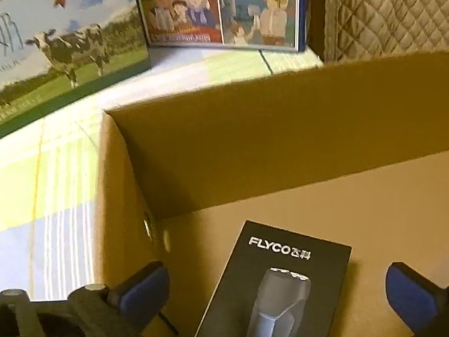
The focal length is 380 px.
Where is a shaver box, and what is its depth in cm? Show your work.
Position in the image: (270, 312)
Opposite edges: (214, 292), (331, 324)
Apparent span = sqrt((331 - 214)^2 + (324 - 292)^2) = 121 px
True span: about 7.7 cm
Depth = focal length * true span / apparent span = 380 * 7.7 / 121 = 24.2 cm
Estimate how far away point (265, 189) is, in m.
0.331
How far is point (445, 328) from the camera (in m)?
0.074
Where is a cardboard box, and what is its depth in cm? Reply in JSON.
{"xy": [43, 27], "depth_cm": 34.1}
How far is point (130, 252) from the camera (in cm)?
20.2
